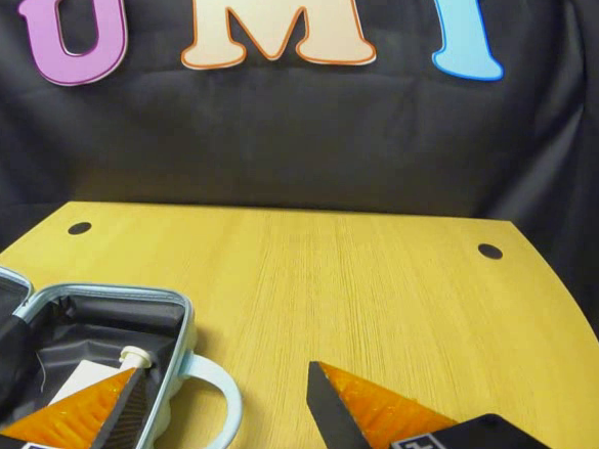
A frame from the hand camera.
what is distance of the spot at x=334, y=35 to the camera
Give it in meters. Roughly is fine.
0.54 m
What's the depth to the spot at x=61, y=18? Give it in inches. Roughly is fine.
17 in
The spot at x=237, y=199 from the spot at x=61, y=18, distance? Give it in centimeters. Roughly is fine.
63 cm
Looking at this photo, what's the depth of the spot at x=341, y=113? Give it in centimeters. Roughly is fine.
62 cm
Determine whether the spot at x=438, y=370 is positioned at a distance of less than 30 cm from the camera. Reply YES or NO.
NO
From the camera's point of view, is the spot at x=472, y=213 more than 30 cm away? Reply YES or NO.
YES
